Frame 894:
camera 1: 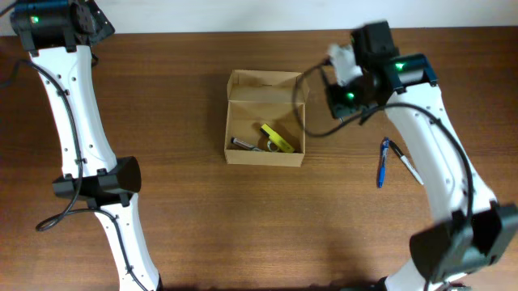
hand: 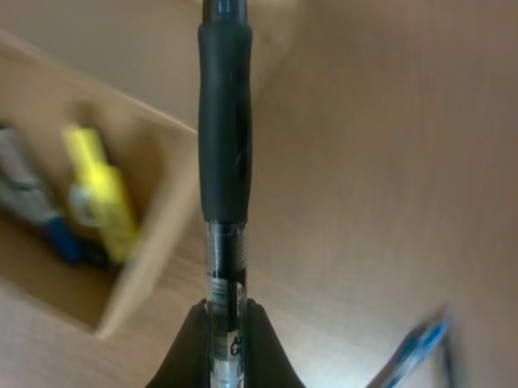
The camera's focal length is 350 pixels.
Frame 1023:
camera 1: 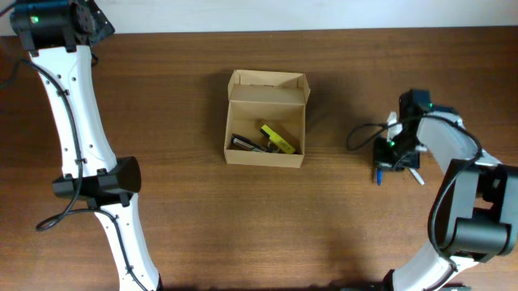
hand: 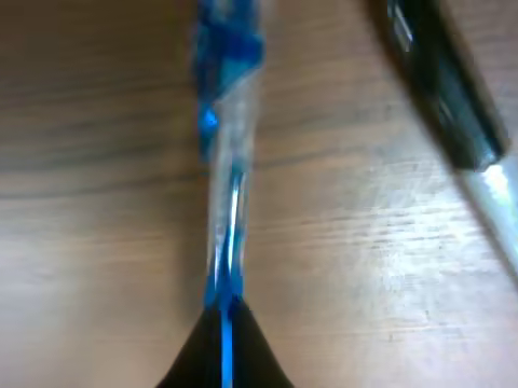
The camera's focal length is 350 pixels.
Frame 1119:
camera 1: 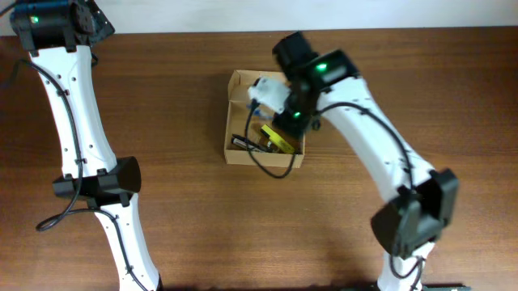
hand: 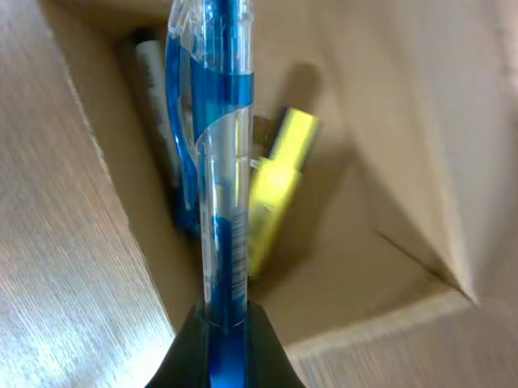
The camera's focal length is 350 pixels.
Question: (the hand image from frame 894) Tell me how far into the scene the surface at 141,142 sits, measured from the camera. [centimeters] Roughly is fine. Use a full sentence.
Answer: The z-distance from the camera to the surface at 141,142 is 30 centimeters.

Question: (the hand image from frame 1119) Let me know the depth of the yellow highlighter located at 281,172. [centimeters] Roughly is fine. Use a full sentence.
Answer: The yellow highlighter located at 281,172 sits 23 centimeters from the camera.

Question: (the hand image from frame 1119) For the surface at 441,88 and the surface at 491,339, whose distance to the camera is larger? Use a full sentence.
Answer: Comparing how far the surface at 441,88 and the surface at 491,339 are from the camera, the farther is the surface at 491,339.

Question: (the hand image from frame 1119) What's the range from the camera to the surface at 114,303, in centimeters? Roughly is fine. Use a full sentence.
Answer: As far as I can tell, the surface at 114,303 is 26 centimeters from the camera.

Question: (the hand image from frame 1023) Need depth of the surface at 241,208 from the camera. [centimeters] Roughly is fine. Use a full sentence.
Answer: From where the picture was taken, the surface at 241,208 is about 11 centimeters away.

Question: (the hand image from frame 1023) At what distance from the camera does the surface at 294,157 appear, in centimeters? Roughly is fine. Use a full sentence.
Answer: Along the camera's viewing axis, the surface at 294,157 is 10 centimeters out.

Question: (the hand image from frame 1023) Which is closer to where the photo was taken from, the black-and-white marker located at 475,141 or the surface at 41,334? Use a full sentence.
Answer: Comparing the black-and-white marker located at 475,141 with the surface at 41,334, the nearer to the camera is the black-and-white marker located at 475,141.

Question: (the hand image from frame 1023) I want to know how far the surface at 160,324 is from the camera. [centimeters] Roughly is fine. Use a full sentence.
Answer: Along the camera's viewing axis, the surface at 160,324 is 14 centimeters out.

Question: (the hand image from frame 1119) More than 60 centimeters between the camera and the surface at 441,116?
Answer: No

